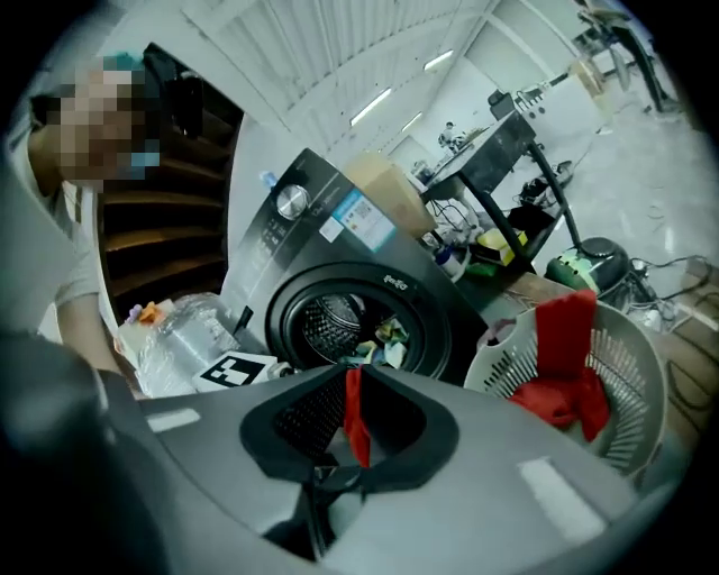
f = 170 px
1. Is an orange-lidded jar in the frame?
nope
